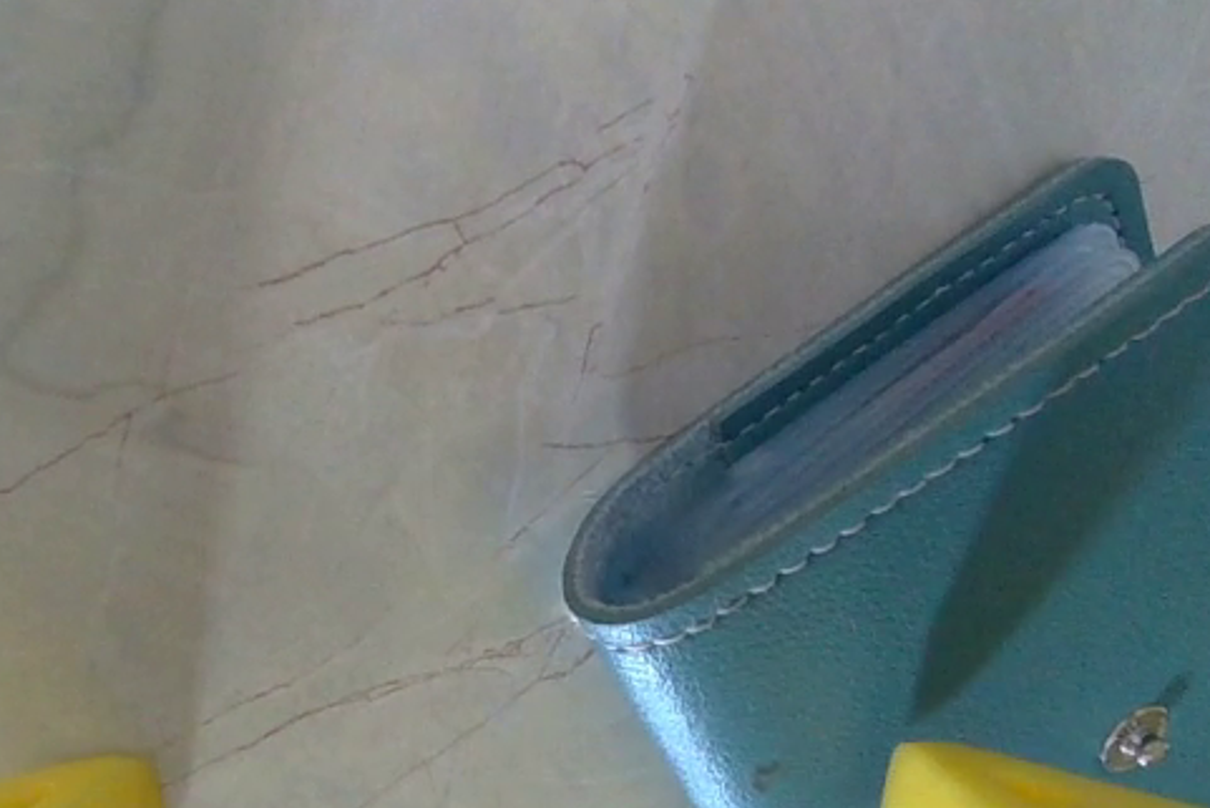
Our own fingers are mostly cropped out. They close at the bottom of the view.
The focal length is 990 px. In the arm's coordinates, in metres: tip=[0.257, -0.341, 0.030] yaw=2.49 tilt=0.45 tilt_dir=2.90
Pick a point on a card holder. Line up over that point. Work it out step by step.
Card holder: pixel (1080, 552)
Going straight down, the gripper lands at: (467, 728)
Gap right in the image ≈ 0.050 m
Gap up in the image ≈ 0.022 m
Image right, in the arm's axes = (cos(yaw), sin(yaw)) = (cos(2.49), sin(2.49)) = (-0.795, 0.606)
Image up, in the arm's axes = (-sin(yaw), cos(yaw)) = (-0.606, -0.795)
Move = gap right * image right + gap up * image up = 0.050 * (-0.795, 0.606) + 0.022 * (-0.606, -0.795) = (-0.053, 0.013) m
New position = tip + move = (0.257, -0.341) + (-0.053, 0.013) = (0.204, -0.328) m
Distance to move = sqrt((-0.053)^2 + 0.013^2) = 0.055 m
Lined up before moving (within 0.02 m)? 0.055 >= 0.02, so no
